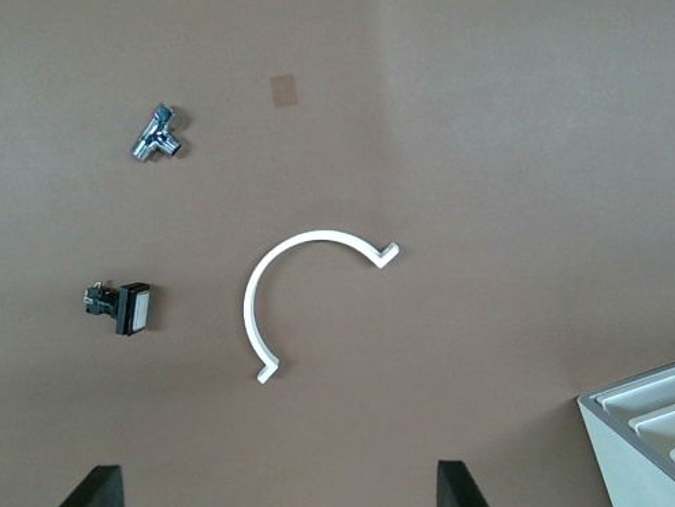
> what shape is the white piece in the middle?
a c-shaped arc with bent ends
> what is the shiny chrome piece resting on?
the shiny chrome piece is on a plain brown surface.
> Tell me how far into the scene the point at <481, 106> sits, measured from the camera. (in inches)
Around 21 in.
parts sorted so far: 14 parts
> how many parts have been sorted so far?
14 parts have been sorted so far.
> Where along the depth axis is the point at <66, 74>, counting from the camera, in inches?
20 in from the camera.
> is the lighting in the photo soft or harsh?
soft
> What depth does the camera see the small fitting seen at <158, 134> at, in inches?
20 in, roughly.
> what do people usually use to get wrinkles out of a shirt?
a clothes iron
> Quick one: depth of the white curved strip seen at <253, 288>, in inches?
It's 21 in away.
